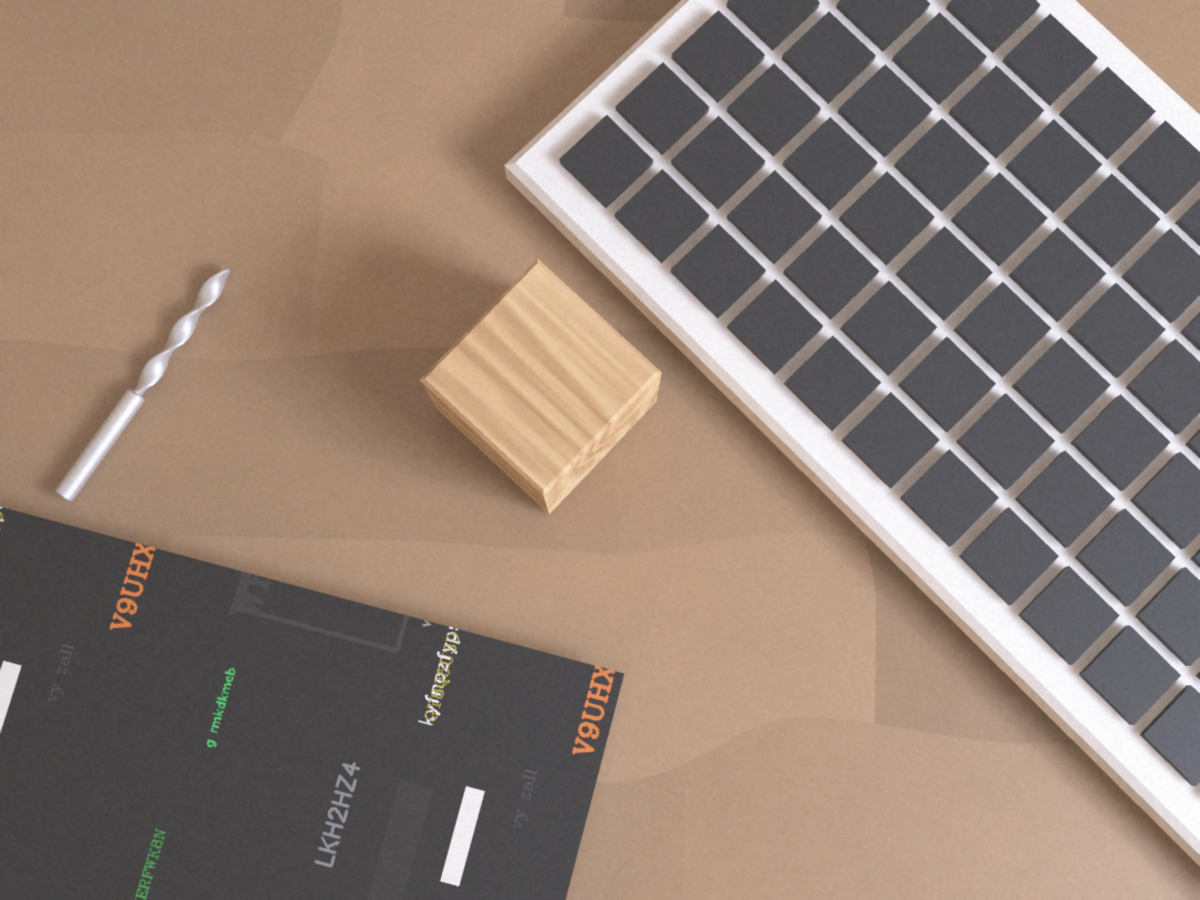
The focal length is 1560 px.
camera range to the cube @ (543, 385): 0.345 m
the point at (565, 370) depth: 0.345 m
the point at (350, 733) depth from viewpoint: 0.361 m
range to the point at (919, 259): 0.370 m
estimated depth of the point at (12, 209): 0.390 m
